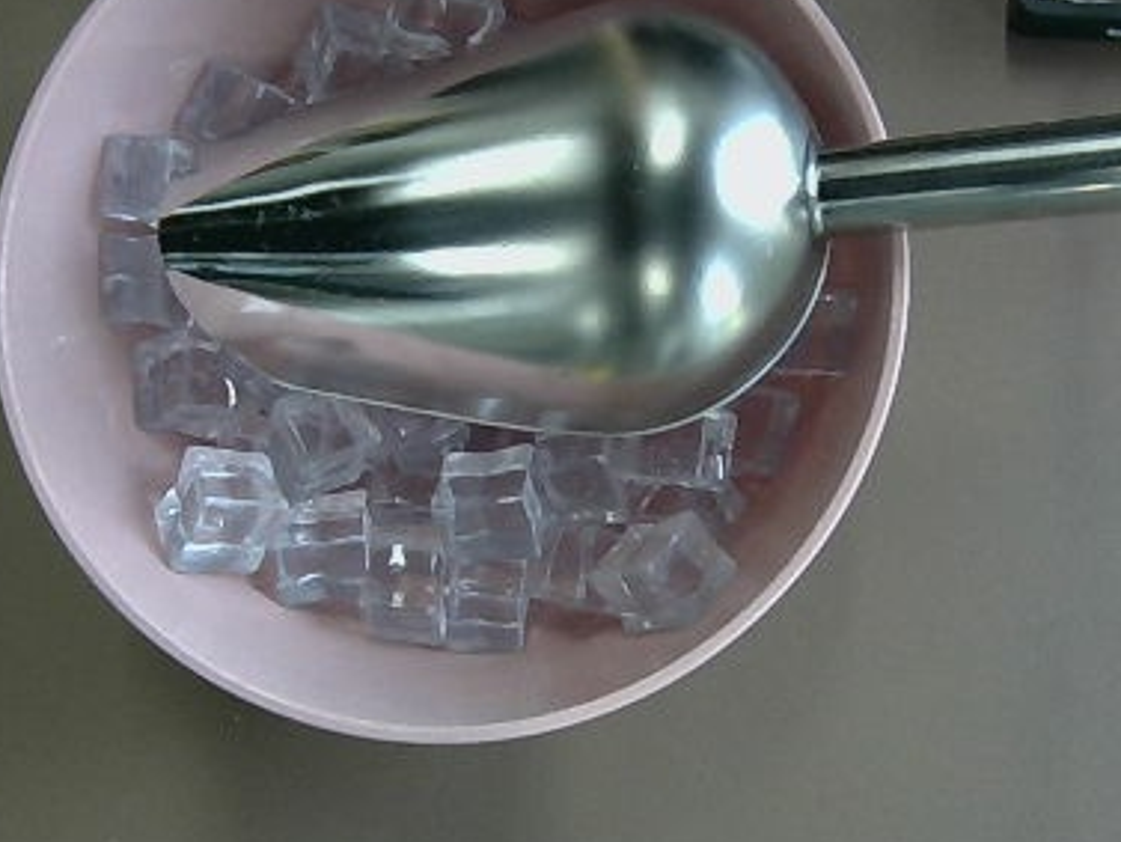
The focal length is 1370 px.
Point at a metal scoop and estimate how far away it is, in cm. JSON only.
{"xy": [566, 233], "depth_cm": 28.4}
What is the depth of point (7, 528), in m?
0.398
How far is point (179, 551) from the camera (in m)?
0.320
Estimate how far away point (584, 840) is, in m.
0.386
